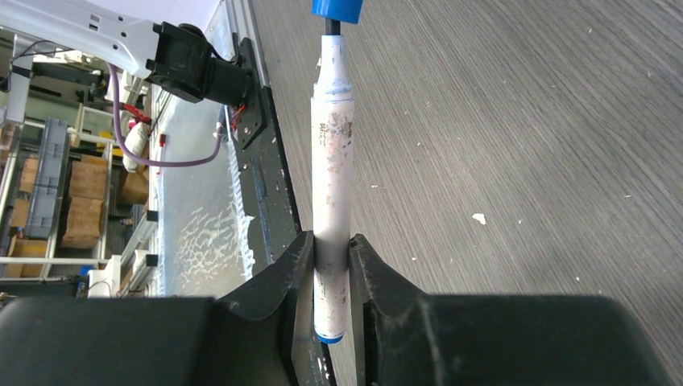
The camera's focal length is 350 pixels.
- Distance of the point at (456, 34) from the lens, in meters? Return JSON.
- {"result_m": 0.278}
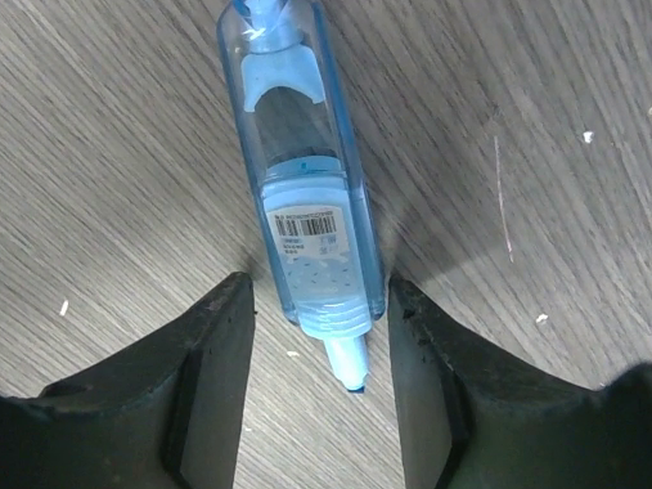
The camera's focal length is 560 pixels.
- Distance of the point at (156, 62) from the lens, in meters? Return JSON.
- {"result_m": 0.118}
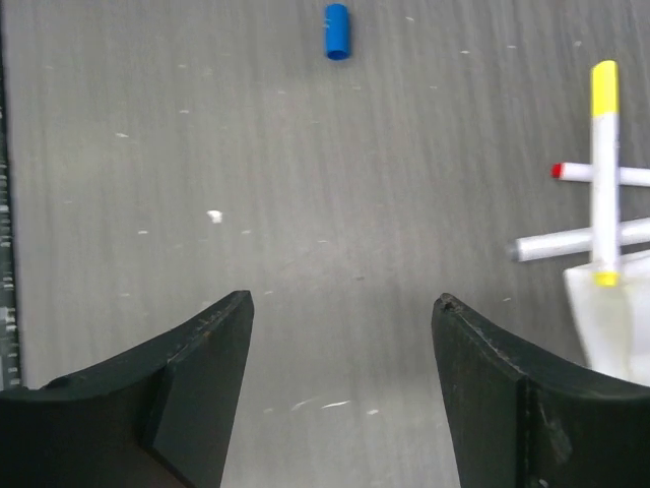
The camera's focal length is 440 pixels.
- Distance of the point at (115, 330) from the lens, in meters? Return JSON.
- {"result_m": 0.341}
